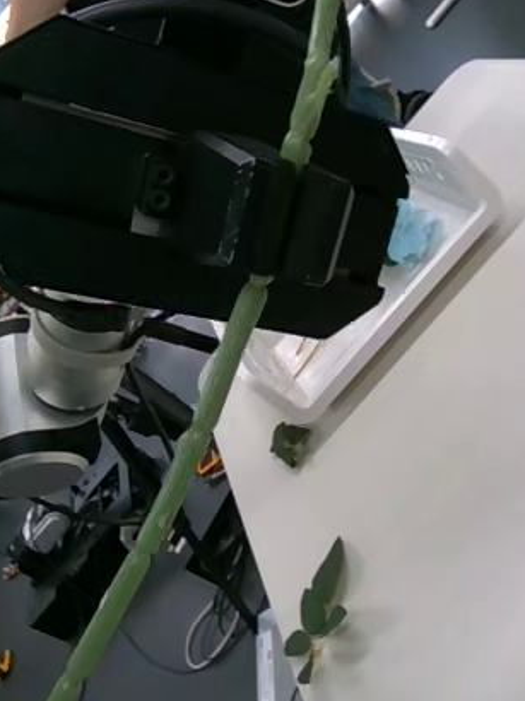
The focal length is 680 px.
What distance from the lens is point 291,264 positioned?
0.150 m

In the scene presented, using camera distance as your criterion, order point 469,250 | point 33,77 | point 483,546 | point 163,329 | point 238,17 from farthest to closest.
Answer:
point 163,329
point 469,250
point 483,546
point 238,17
point 33,77

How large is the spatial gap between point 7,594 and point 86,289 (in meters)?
3.682

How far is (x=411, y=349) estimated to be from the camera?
79.1 cm

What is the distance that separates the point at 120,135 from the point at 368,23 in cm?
465.5

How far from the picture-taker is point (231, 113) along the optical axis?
17.5 cm

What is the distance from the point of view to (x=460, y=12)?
10.703 feet

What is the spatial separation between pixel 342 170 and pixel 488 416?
0.504m

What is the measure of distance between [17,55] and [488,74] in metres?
1.038

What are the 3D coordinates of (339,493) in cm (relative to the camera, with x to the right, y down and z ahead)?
(8.5, 15.8, 74.6)

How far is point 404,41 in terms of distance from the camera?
359.0cm

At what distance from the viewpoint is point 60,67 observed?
15.9 cm

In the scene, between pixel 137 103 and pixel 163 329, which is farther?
pixel 163 329

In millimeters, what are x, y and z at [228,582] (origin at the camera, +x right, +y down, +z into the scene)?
(-95, 644, 1863)

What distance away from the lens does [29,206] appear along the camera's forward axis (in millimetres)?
167

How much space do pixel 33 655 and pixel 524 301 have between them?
2.803 m

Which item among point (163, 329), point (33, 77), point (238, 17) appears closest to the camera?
point (33, 77)

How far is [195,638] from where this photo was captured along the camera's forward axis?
2.049 metres

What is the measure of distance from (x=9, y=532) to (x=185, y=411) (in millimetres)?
3131

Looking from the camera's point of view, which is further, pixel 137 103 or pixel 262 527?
pixel 262 527

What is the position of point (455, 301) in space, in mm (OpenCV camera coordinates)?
(224, -57, 779)

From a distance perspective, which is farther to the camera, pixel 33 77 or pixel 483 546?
pixel 483 546

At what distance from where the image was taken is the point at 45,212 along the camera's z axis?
0.547 ft
